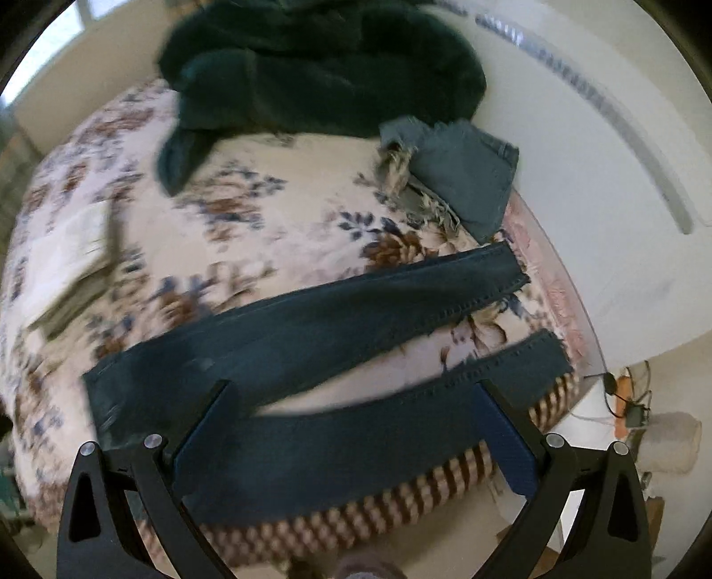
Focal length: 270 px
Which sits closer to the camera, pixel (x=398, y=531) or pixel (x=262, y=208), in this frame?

Pixel (x=398, y=531).

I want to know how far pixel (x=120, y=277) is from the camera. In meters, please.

Approximately 0.541 m.

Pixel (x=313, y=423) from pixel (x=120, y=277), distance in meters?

Approximately 0.639 m.

